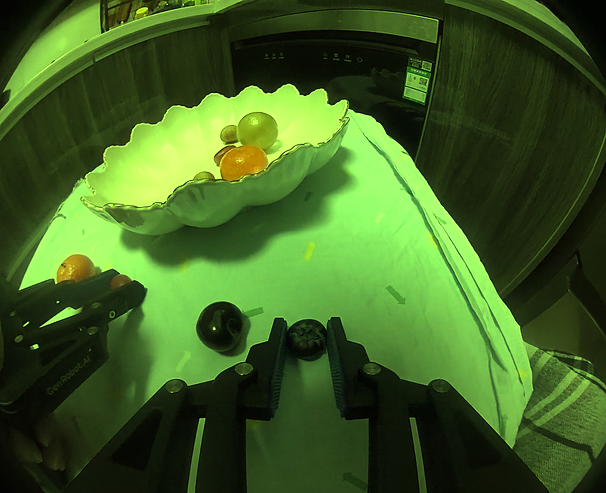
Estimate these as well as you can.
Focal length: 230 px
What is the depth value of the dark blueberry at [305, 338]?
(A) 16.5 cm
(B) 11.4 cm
B
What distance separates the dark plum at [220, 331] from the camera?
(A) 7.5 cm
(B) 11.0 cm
B
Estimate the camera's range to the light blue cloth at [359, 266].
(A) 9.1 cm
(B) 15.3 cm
B
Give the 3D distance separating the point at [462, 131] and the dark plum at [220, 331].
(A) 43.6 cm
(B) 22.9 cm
A
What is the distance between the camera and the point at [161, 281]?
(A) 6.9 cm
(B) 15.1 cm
B
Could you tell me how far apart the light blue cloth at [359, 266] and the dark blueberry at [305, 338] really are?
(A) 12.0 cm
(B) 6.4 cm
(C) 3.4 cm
B
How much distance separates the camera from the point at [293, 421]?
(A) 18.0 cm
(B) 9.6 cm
B
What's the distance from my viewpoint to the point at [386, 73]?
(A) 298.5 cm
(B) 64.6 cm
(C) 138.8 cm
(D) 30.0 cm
D
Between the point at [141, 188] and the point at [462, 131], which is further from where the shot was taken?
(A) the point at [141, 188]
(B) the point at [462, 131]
B
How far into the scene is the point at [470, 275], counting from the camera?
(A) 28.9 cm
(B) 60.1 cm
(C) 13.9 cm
C
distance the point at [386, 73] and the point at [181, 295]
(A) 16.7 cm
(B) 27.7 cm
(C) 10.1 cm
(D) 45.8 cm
D
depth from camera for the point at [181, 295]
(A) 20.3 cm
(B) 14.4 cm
B
